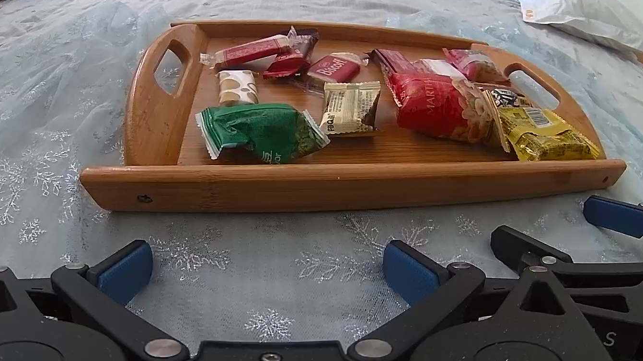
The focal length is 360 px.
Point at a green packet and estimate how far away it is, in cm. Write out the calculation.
Pixel: (279, 134)
Edges: (202, 135), (321, 131)
Size in pixels = √((321 − 202)² + (135 − 131)²) = 119 px
Actual size ≈ 6.2 cm
Depth = focal length × actual size ÷ size in pixels = 360 × 6.2 ÷ 119 = 18.8 cm
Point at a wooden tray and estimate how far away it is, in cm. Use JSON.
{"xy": [393, 168], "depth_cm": 16.5}
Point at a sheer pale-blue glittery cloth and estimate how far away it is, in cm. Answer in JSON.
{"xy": [7, 101], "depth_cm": 24.8}
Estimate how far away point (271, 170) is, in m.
0.16
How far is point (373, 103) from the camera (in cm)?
22.6
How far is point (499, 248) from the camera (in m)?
0.14
